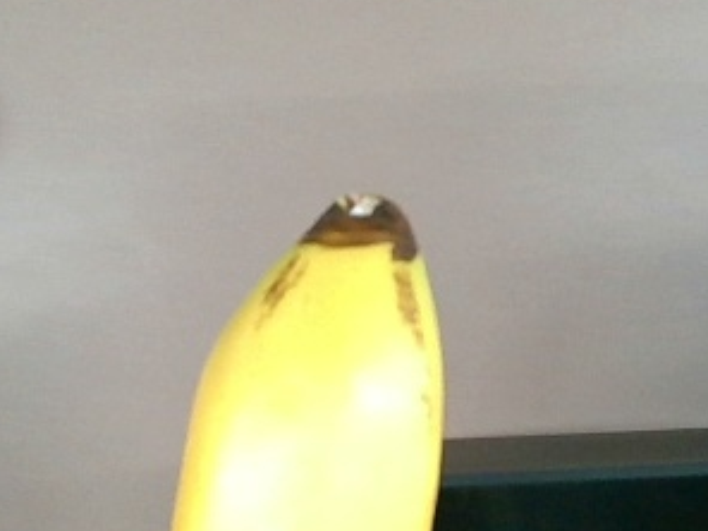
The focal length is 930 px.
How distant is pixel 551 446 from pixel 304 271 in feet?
0.954

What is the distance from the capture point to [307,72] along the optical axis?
1.312 ft

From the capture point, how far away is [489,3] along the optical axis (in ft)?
1.309

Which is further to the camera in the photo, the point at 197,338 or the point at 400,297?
the point at 197,338

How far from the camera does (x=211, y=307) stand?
40.2 centimetres

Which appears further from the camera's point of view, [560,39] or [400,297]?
[560,39]

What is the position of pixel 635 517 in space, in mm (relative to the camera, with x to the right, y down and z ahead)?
(124, 111, 400)

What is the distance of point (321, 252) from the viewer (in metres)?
0.126

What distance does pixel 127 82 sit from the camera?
40.0cm

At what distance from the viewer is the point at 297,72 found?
0.400 metres

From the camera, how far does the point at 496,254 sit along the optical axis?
400mm

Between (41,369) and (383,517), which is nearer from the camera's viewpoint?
(383,517)

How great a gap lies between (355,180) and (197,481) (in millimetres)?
288

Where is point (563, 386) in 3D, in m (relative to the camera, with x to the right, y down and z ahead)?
(0.091, 0.053, 0.401)

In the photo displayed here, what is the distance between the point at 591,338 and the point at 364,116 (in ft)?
0.447

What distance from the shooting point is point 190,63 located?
40.0cm

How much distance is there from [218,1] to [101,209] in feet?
0.330

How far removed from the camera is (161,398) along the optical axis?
403mm

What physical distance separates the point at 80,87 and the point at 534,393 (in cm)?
23.5

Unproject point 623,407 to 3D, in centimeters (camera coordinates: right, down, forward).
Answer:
(11.7, 6.2, 40.1)

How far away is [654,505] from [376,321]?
32.3 centimetres
